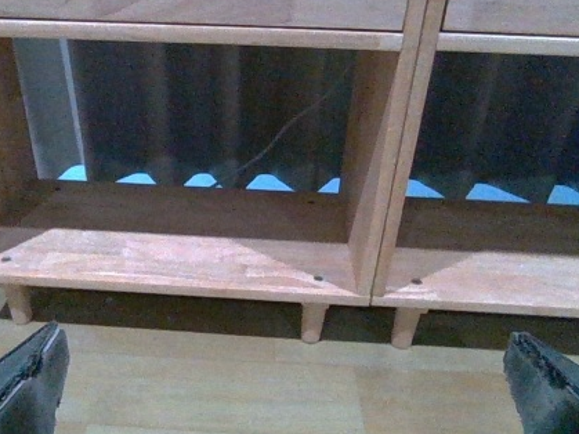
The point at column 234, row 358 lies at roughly 0.791 meters from the camera.
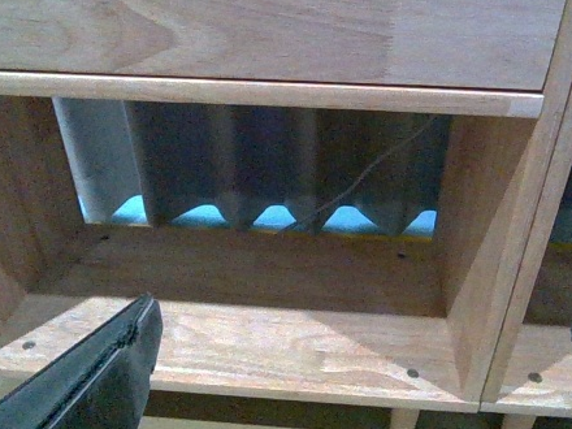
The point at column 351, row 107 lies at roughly 0.382 meters from the camera.
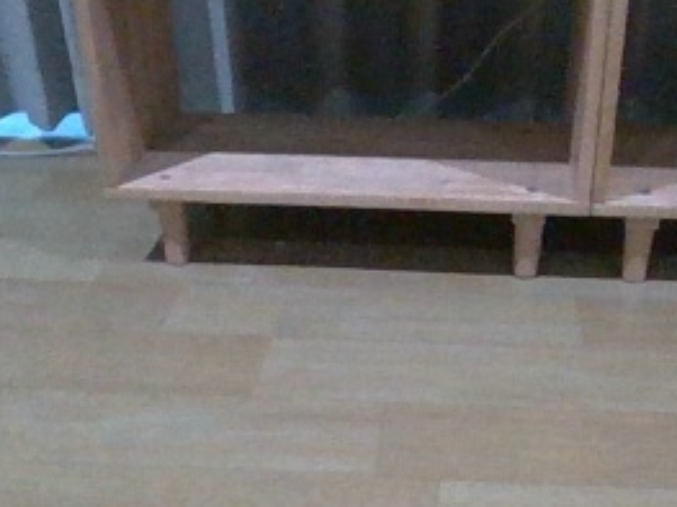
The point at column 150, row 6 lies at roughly 1.438 meters from the camera.
